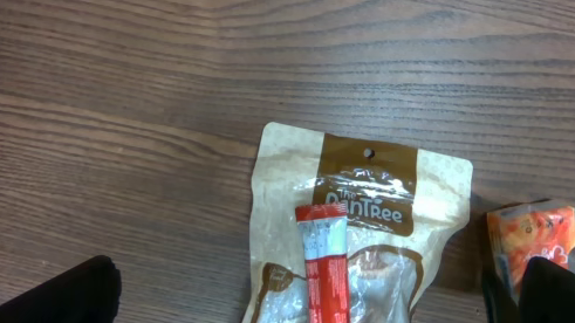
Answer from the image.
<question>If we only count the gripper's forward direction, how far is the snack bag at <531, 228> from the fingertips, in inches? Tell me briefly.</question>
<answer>5.4 inches along the approach axis.</answer>
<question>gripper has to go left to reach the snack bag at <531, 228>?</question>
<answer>No.</answer>
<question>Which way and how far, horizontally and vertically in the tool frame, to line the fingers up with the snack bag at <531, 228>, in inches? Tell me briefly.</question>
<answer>You'd move 5.8 inches right and 3.7 inches down.</answer>
